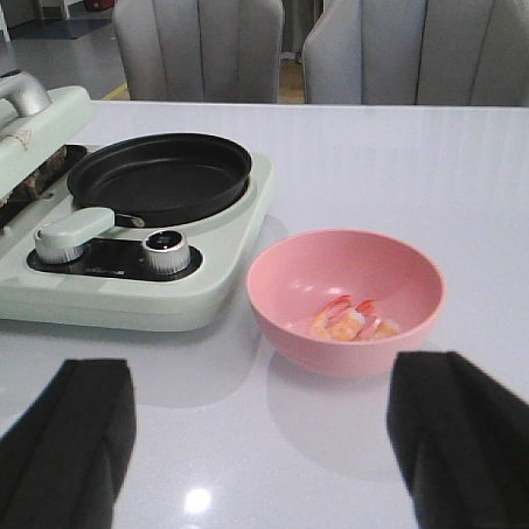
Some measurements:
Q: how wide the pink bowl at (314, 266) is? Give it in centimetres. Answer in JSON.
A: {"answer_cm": 12.1}
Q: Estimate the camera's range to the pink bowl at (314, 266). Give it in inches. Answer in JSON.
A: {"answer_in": 17.3}
